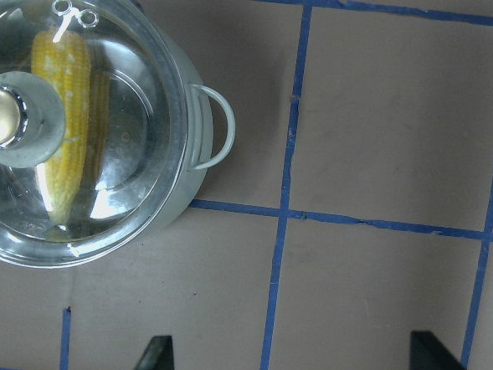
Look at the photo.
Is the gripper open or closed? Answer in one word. Open
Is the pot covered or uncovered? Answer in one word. Covered
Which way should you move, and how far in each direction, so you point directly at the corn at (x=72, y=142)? Left: 19.0 cm and up: 8.9 cm
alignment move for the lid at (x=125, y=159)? Left: 15.5 cm and up: 7.3 cm
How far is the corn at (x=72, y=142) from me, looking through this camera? Approximately 36.7 cm
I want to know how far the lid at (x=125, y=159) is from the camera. Approximately 41.1 cm
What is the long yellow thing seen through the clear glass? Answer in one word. Corn
